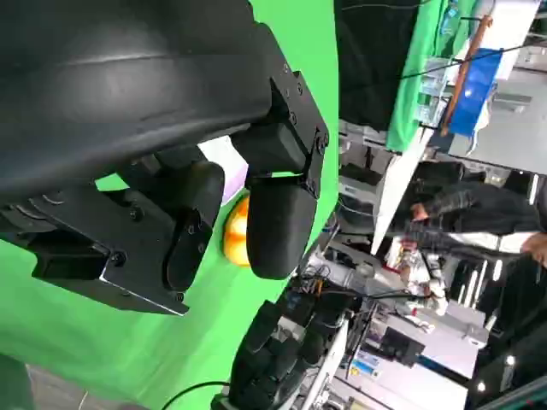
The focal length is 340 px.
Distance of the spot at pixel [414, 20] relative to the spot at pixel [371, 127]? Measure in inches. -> Around 13.8 inches.
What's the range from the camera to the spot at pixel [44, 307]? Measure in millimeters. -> Around 253 millimeters.
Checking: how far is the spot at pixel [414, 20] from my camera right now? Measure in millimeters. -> Around 803 millimeters.
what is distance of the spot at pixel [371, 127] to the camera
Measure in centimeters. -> Around 109.5 centimeters.
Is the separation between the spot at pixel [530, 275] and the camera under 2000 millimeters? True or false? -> False.
